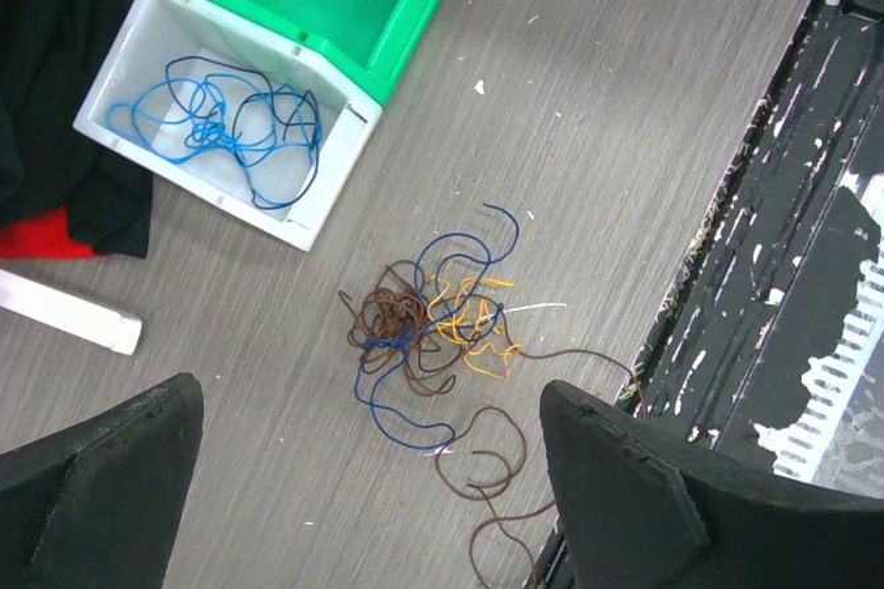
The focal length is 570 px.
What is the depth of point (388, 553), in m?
0.44
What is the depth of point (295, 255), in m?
0.45
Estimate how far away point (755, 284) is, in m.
0.40
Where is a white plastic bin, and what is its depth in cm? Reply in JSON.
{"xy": [173, 29], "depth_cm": 41.7}
